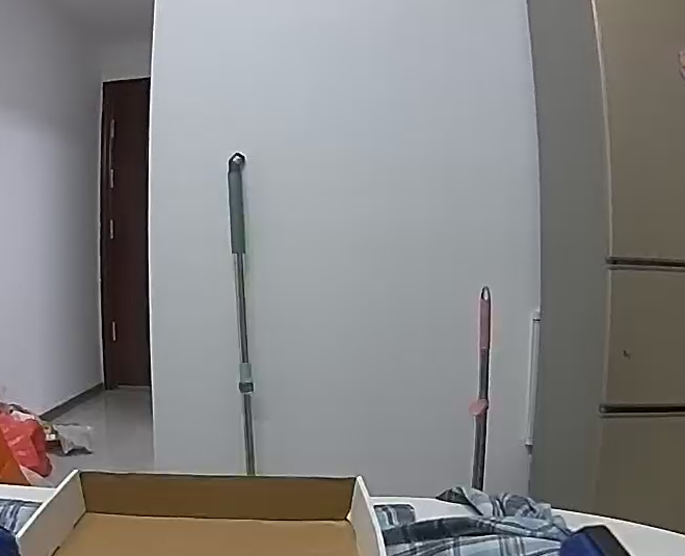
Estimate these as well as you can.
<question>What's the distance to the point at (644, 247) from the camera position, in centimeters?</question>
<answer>About 100.3 centimeters from the camera.</answer>
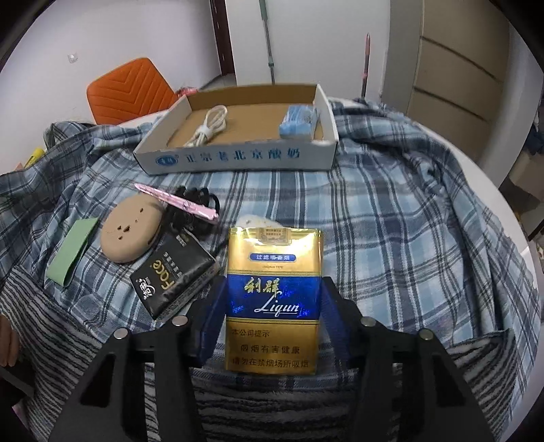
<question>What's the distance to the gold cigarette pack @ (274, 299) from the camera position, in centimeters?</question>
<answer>About 10.8 centimeters from the camera.</answer>
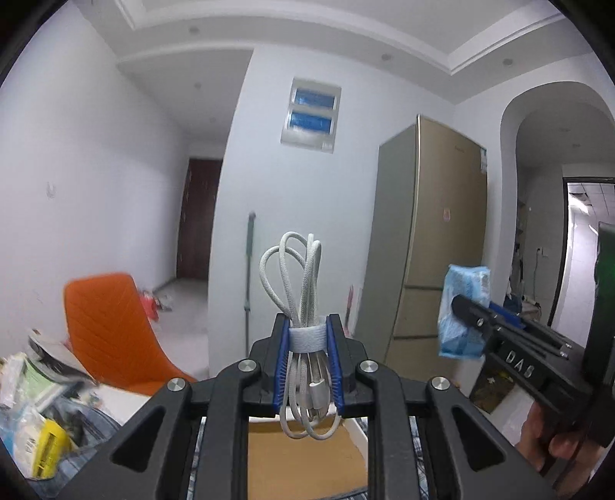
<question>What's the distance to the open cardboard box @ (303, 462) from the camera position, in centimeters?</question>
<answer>About 31.7 centimeters from the camera.</answer>
